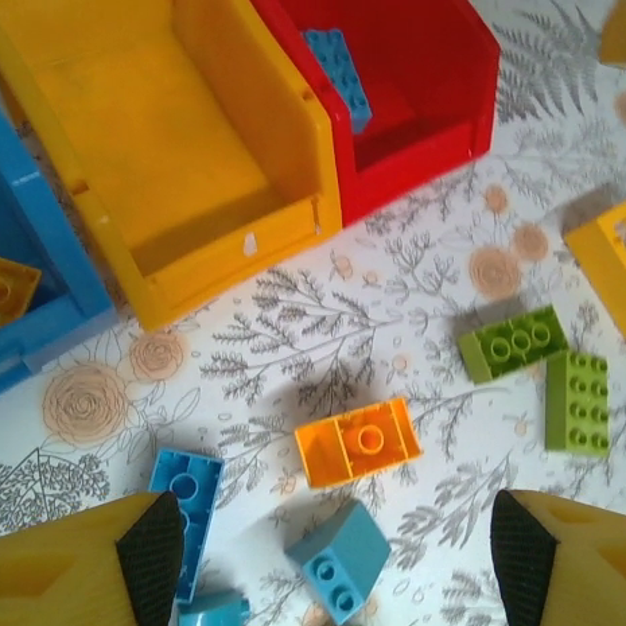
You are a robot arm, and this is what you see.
Input: Hey, how wide's the green lego near (500, 349) (cm)? Tell me briefly.
Output: I'd say 3.0 cm.
Input: Across, is the orange lego near (343, 447) bigger than 6 cm?
Output: no
Input: What's the biggest dimension of the orange lego near (343, 447) (cm)? Tell me briefly.
Output: 6.2 cm.
